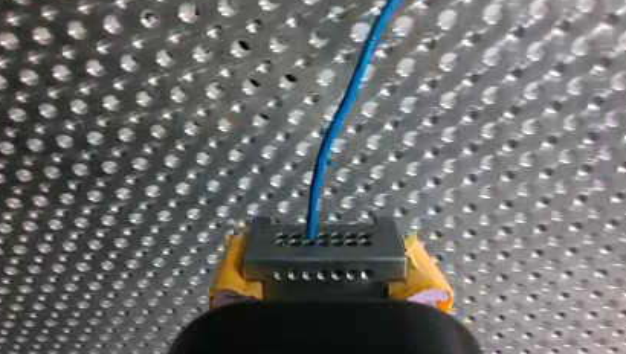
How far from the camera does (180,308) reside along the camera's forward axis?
0.352 meters

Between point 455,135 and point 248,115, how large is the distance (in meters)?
0.112

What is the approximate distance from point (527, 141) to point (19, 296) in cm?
38.4

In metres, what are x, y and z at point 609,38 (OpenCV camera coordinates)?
(0.136, -0.063, 0.211)

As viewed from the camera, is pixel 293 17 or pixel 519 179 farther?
pixel 519 179

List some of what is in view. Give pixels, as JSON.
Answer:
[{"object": "blue cable", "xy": [348, 106]}]

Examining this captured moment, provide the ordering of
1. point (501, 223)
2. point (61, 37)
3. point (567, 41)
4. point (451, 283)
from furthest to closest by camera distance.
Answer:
point (451, 283)
point (501, 223)
point (61, 37)
point (567, 41)

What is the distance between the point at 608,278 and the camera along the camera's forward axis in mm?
291

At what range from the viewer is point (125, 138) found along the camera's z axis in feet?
0.885

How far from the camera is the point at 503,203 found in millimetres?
270

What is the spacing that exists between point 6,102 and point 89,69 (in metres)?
0.059

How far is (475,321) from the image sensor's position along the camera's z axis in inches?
12.82

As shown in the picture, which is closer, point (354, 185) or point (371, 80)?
point (371, 80)

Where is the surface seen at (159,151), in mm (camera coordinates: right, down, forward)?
(-90, -15, 271)

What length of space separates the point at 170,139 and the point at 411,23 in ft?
0.479

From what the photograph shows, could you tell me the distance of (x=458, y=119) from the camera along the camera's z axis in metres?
0.241

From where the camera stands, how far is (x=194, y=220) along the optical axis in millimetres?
298

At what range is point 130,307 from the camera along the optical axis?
35.6 centimetres
